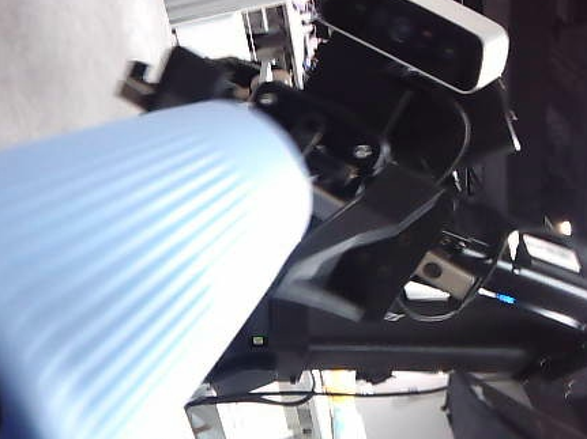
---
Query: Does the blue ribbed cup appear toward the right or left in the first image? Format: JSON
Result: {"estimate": "left"}
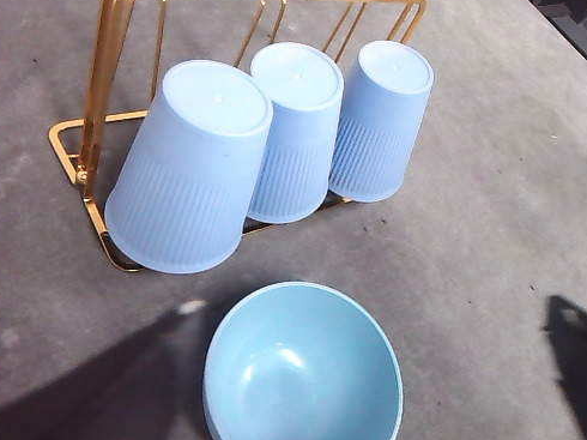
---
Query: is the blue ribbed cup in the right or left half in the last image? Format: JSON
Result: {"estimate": "left"}
